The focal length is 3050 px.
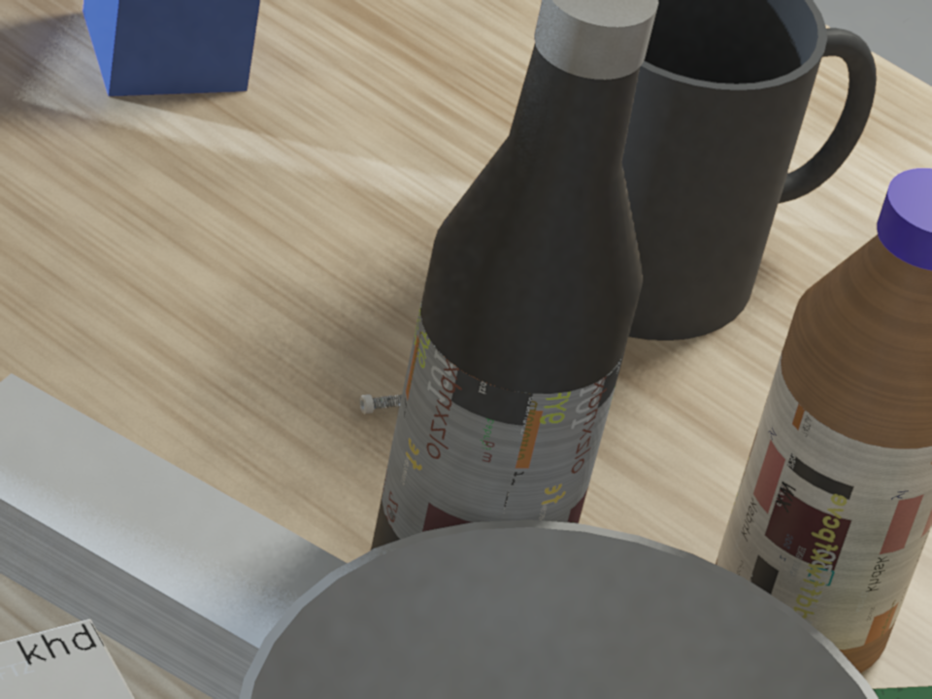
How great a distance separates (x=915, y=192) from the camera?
85.8 cm

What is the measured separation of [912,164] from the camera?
1.157 m

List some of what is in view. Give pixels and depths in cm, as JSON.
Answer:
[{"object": "bottle", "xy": [527, 295], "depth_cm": 83.2}]

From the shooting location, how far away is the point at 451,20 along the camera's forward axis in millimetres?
1177

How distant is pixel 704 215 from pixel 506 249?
0.202m

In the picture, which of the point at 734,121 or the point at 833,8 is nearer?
the point at 734,121

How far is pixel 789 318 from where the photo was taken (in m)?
1.076

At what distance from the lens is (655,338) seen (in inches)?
41.53

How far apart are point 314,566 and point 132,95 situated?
26.8 cm

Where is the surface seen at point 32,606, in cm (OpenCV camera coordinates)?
(-13.0, 7.7, 91.6)

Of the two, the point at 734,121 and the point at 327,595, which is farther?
the point at 734,121

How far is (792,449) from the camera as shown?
89.6 cm

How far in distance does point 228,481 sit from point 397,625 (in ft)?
0.374

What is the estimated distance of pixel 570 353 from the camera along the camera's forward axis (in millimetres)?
843

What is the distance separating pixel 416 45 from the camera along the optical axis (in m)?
1.162

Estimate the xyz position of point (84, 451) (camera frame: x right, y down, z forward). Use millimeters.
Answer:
(-116, 31, 925)

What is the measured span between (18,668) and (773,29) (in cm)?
48.9

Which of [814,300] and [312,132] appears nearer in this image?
[814,300]
